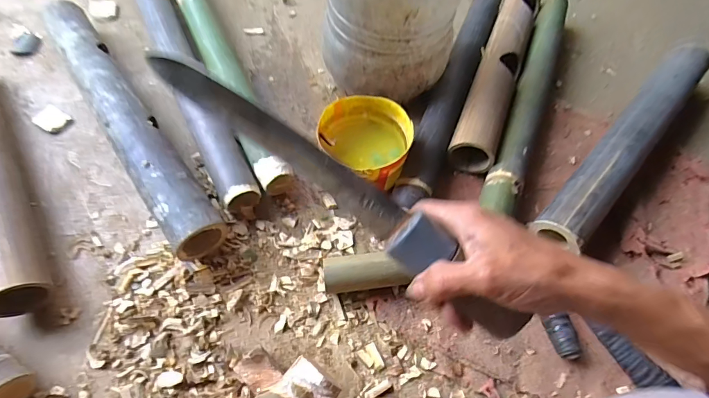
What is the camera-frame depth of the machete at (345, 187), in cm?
28.9
